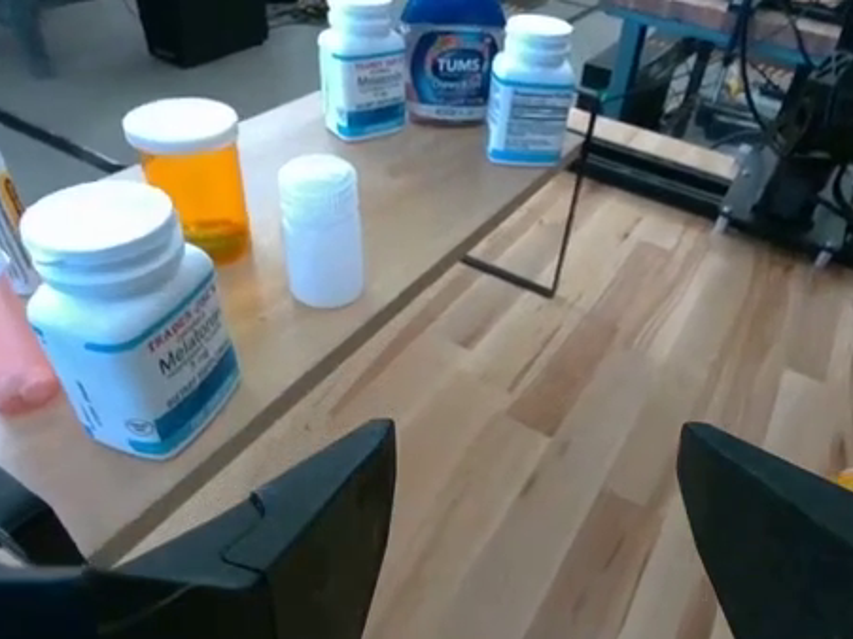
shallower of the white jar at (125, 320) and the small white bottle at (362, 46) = The white jar.
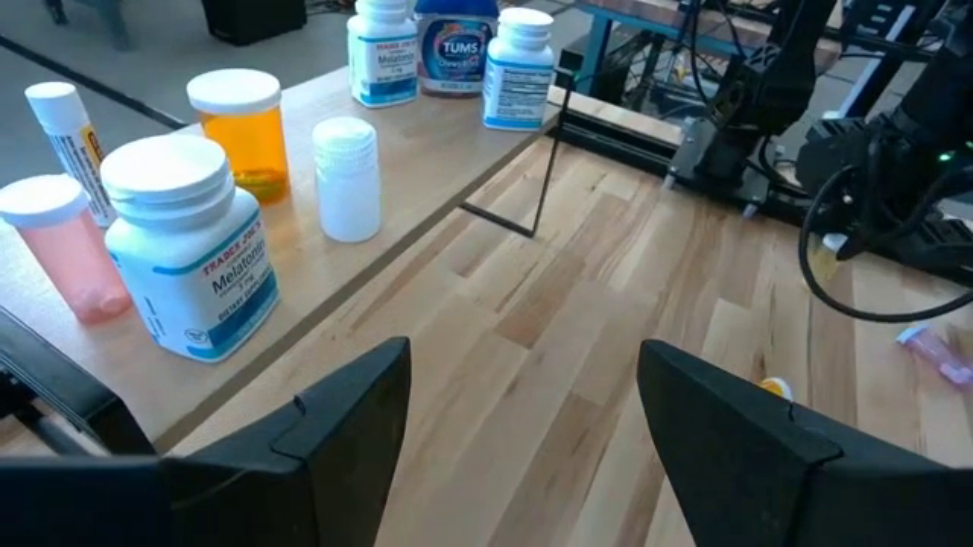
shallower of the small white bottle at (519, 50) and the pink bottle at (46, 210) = The pink bottle.
